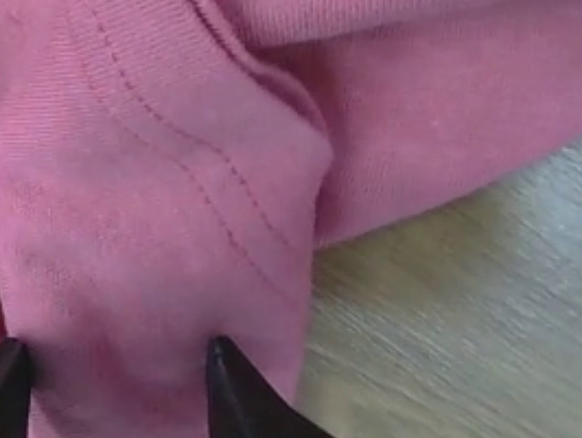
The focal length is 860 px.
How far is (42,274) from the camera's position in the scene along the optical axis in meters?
0.137

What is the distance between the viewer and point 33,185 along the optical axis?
13.3 cm

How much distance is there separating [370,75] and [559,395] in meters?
0.069

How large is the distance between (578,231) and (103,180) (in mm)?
76

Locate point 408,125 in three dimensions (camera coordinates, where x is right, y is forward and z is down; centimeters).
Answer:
(1.7, 13.6, -1.4)

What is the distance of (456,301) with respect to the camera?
0.514 ft

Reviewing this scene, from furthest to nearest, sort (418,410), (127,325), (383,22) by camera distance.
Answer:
(418,410), (127,325), (383,22)

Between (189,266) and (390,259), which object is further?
(390,259)

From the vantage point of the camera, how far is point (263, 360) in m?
0.152

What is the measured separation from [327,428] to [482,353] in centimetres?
3.6

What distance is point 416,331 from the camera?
16.1cm

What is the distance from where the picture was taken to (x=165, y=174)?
5.07 inches

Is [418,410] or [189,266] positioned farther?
[418,410]

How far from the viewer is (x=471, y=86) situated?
0.132m

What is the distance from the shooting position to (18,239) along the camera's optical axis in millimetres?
136

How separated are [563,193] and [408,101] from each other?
0.098 feet

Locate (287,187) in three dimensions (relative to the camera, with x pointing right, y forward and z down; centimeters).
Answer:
(-0.1, 13.1, -0.5)

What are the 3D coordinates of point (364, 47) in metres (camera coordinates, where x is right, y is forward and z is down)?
(0.010, 0.132, -0.025)

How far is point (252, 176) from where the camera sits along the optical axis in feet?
0.423

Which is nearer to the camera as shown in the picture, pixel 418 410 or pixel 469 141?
pixel 469 141

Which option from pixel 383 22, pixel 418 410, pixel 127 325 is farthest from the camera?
pixel 418 410

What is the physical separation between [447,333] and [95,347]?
0.207 ft
